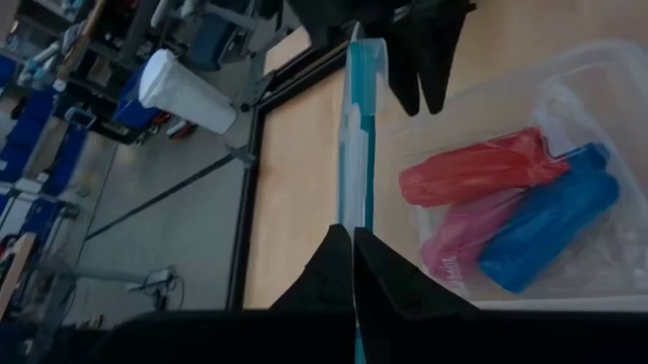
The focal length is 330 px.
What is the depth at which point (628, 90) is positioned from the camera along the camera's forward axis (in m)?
0.264

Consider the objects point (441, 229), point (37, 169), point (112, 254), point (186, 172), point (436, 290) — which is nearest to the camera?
point (436, 290)

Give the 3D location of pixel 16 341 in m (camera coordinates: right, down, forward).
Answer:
(-2.078, 1.055, 2.187)

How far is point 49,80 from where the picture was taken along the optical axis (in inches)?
117.35

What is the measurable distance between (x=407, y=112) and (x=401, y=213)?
12.1 cm

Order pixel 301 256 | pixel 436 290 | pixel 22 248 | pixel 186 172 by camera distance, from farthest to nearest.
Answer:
pixel 186 172
pixel 22 248
pixel 301 256
pixel 436 290

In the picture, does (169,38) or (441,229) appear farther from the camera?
(169,38)

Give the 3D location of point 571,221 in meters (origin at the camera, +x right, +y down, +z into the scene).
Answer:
(0.179, 0.027, 0.236)

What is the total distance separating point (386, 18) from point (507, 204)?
18.0cm

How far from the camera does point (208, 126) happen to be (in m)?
2.490

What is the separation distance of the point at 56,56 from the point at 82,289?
2448mm

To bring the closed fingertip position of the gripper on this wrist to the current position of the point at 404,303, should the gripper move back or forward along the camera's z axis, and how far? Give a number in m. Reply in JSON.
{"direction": "back", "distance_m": 0.048}

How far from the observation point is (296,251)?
454mm

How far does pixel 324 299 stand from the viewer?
0.061m

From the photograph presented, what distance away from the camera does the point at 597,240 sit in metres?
0.252

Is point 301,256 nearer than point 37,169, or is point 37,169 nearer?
point 301,256

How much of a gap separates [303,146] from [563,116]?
0.339 m

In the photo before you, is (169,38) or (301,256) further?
(169,38)

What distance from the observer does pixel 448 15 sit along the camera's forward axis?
229 millimetres

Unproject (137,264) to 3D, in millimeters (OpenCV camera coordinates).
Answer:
(-1681, 712, 2895)

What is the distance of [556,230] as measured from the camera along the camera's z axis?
9.46 inches

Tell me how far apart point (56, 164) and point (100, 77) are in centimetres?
210.6

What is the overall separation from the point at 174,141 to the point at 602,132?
3552mm

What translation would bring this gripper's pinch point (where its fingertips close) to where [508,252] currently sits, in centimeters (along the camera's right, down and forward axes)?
(13.4, 3.4, 14.7)

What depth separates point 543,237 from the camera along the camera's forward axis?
24.4 cm

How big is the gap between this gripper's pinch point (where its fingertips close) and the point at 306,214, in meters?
0.357

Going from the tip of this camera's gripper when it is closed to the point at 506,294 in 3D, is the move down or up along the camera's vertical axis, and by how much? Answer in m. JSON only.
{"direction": "down", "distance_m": 0.076}
